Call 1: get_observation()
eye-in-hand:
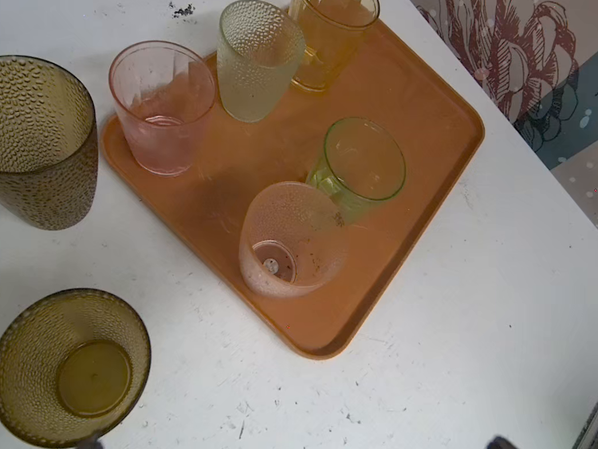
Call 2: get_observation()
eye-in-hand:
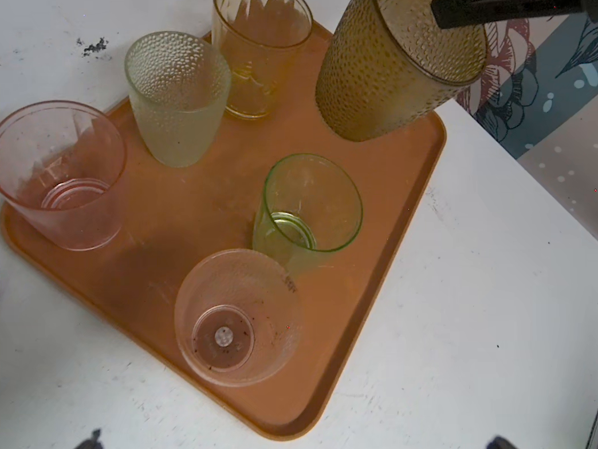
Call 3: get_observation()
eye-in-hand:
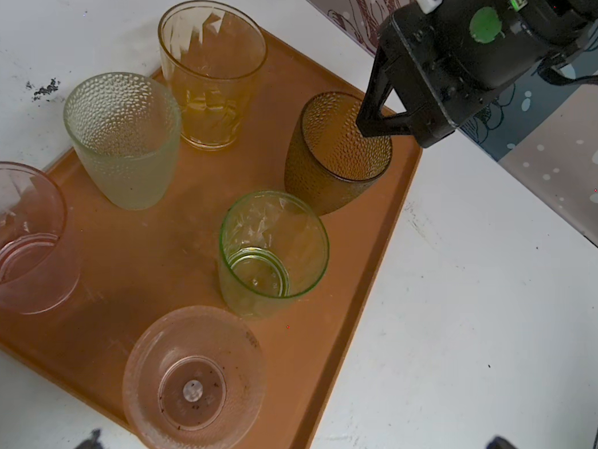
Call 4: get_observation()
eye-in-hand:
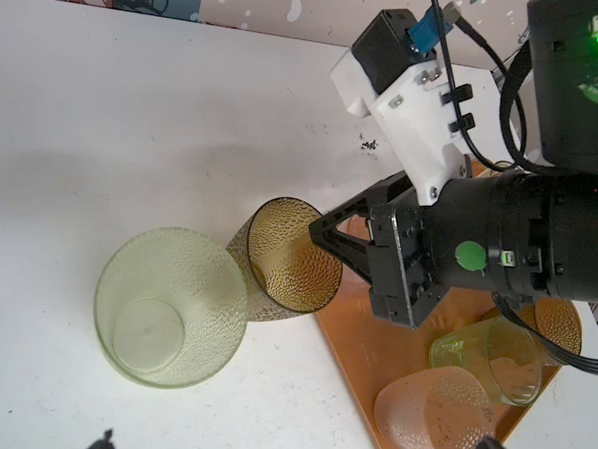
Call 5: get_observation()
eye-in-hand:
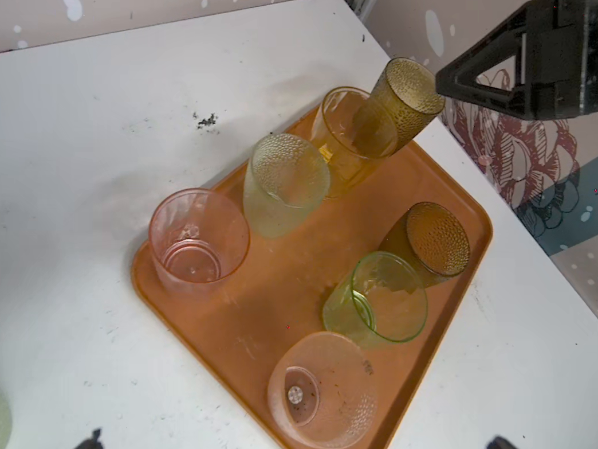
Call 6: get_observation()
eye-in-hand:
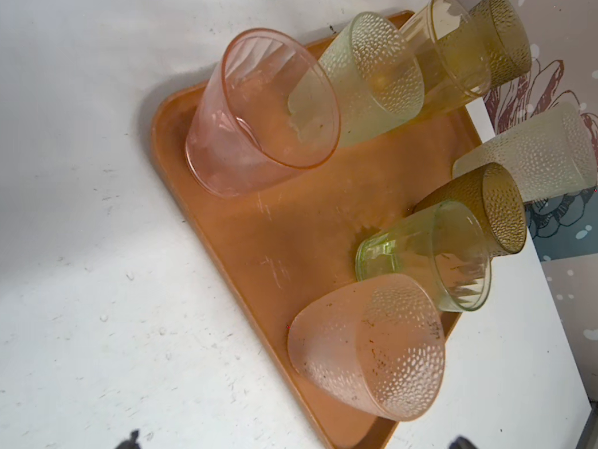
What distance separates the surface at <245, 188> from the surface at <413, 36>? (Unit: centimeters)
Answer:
~18.1 cm
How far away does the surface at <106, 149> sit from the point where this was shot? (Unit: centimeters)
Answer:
~22.1 cm
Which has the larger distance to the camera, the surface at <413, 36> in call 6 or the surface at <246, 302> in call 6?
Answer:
the surface at <413, 36> in call 6
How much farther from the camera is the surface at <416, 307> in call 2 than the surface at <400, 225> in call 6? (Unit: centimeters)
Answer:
6.3 cm
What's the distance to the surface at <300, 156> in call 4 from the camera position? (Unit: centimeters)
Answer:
~42.6 cm
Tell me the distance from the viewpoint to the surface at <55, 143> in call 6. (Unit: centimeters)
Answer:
~20.5 cm
